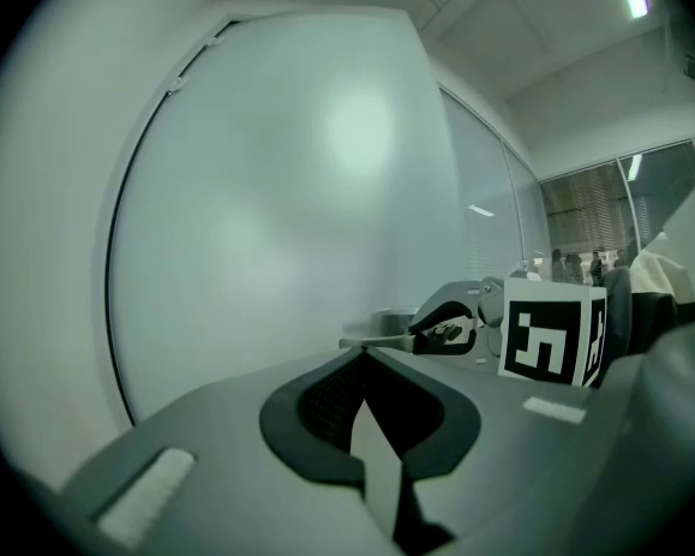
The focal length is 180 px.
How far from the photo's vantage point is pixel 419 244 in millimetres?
605

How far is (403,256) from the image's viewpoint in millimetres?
582

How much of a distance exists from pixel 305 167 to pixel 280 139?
0.396ft

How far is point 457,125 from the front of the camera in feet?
2.420

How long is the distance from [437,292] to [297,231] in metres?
0.392

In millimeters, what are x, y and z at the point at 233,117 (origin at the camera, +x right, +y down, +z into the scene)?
(-357, -474, 381)

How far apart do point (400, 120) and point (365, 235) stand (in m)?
0.552

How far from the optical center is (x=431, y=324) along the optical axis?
0.684 ft

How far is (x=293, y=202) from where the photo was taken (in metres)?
0.466

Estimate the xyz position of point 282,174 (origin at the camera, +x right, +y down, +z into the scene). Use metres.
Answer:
(-0.187, -0.287, 0.452)

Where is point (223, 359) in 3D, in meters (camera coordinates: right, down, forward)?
(-0.317, 0.212, 0.404)

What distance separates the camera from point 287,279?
0.465m

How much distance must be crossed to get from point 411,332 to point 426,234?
1.647 feet

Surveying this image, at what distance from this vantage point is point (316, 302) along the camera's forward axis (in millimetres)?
493

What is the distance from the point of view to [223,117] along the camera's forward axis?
37.0 cm

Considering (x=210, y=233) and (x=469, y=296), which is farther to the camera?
(x=210, y=233)

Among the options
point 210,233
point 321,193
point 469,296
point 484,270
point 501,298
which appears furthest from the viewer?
point 484,270

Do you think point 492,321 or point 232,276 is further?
point 232,276

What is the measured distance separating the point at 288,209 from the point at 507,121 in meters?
2.453

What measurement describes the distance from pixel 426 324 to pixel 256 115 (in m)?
0.703

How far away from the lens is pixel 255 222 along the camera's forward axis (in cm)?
43.1

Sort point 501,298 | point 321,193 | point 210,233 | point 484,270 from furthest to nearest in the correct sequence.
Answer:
point 484,270 > point 321,193 > point 210,233 > point 501,298

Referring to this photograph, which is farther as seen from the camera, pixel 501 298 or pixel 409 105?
pixel 409 105
